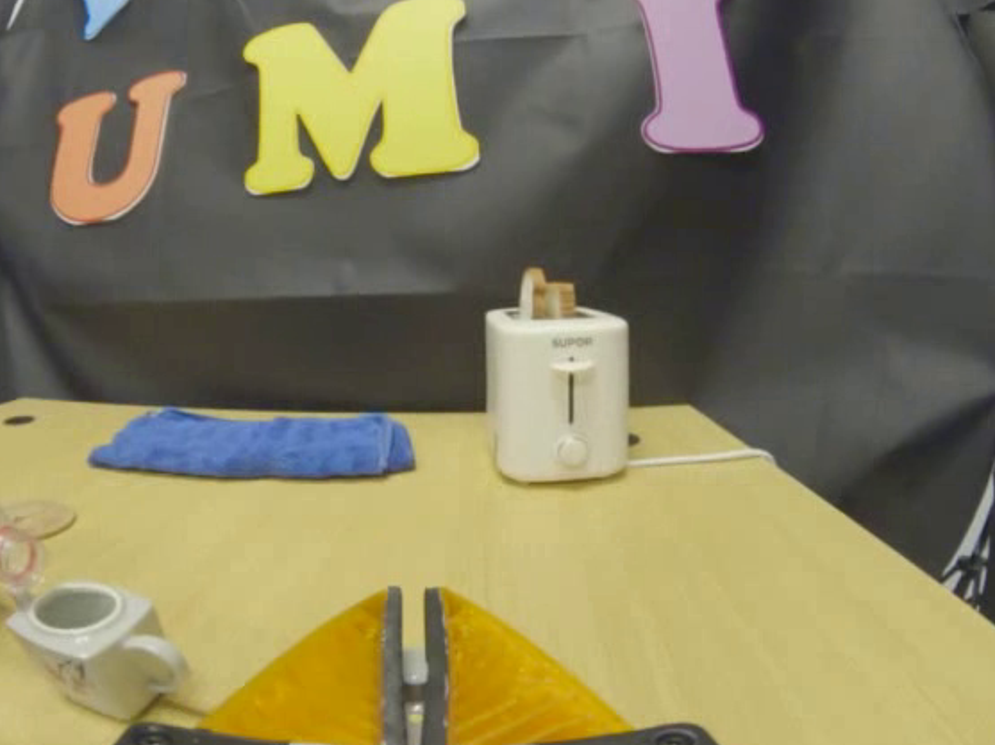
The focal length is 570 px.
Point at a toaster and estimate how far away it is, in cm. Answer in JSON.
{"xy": [556, 393], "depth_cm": 46.8}
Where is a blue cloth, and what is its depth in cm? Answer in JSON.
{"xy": [252, 443], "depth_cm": 57.1}
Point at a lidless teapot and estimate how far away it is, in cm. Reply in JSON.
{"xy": [86, 640], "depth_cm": 16.3}
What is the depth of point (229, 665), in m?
0.228
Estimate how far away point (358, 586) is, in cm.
32.0
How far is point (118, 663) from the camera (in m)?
0.168
